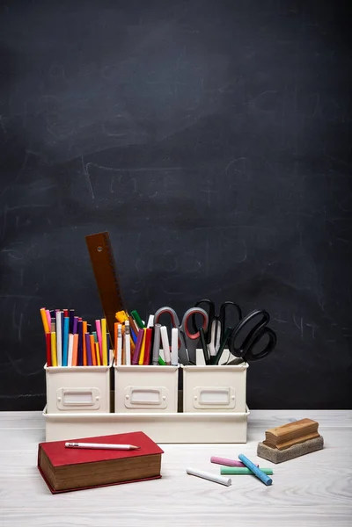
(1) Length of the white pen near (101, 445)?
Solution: 0.11 m
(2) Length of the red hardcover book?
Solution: 0.18 m
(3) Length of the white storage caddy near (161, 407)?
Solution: 0.34 m
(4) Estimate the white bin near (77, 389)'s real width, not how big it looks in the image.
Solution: 0.10 m
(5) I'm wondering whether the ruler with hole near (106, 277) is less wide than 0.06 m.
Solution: yes
